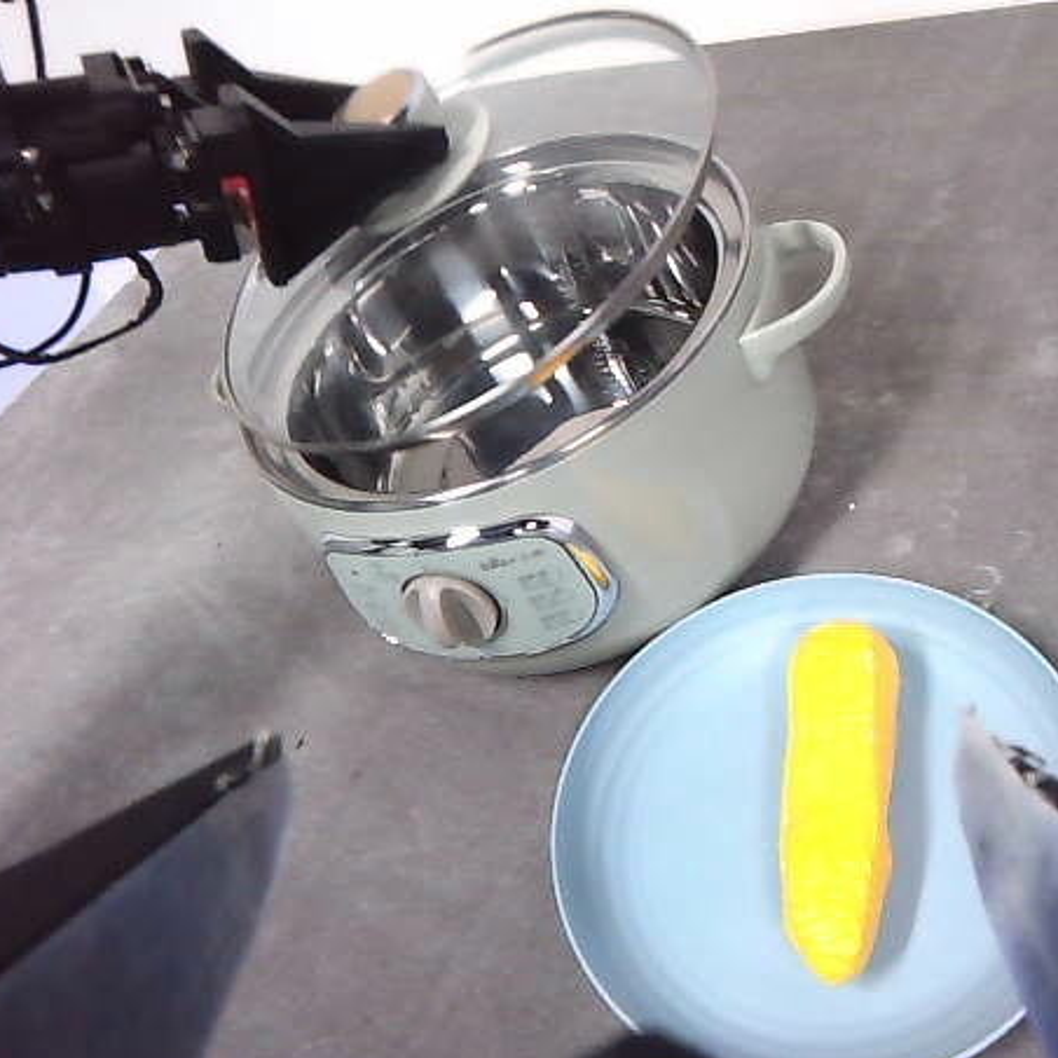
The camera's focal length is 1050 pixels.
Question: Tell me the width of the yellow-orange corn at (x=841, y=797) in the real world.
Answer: 0.036m

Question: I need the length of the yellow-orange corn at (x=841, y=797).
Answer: 0.129m

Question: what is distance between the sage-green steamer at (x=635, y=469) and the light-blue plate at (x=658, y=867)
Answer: 0.153m

